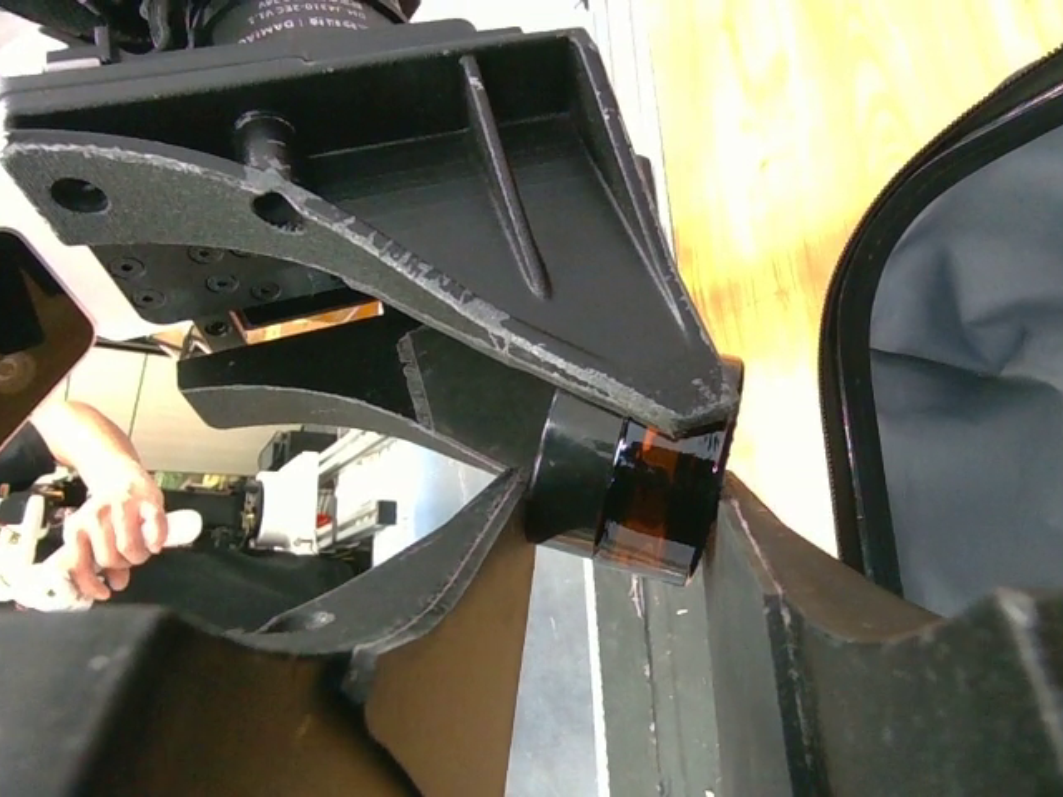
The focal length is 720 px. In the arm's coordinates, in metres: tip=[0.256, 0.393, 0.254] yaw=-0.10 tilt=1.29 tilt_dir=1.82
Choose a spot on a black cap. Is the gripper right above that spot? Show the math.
Black cap: at (633, 490)
Spot straight below the gripper: (953, 517)
Gap right in the image ≈ 0.028 m (as if seen from straight overhead; perspective puts the point's pixel left of the landing spot)
Gap up in the image ≈ -0.005 m (as if seen from straight overhead; perspective puts the point's pixel above the landing spot)
Image right, in the arm's axes = (cos(yaw), sin(yaw)) = (cos(-0.10), sin(-0.10)) = (0.995, -0.100)
Image up, in the arm's axes = (-sin(yaw), cos(yaw)) = (0.100, 0.995)
Move = gap right × image right + gap up × image up = 0.028 × (0.995, -0.100) + (-0.005) × (0.100, 0.995) = (0.027, -0.008) m
Target = tip + move = (0.256, 0.393) + (0.027, -0.008) = (0.283, 0.385) m
Length of the move = √(0.027² + (-0.008)²) = 0.028 m
Lined up (within 0.02 m)? 0.028 ≥ 0.02, so no
